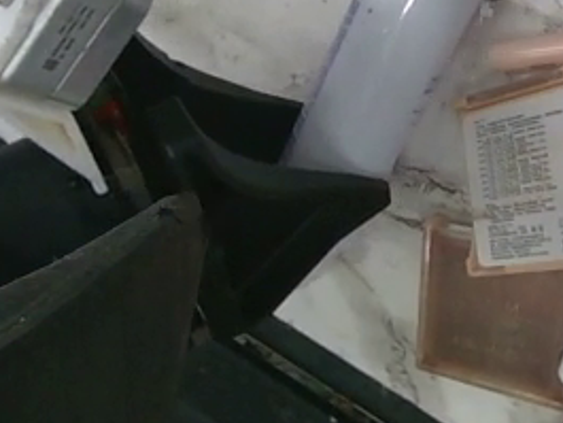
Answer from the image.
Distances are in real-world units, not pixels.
Between pixel (228, 324) and pixel (32, 258), the distance is 3.2 in.
From where the picture was taken, pixel (137, 134) is about 10.0 in away.
The range from the camera to pixel (370, 360) is 15.3 in.
For pixel (141, 349) versus pixel (381, 143), the deeper object is pixel (381, 143).
The straight-line distance between pixel (141, 349) and pixel (137, 134) is 5.3 in.
The camera is separated from pixel (137, 149) by 9.8 in.
Seen from the camera, pixel (228, 324) lies at a depth of 11.9 in.
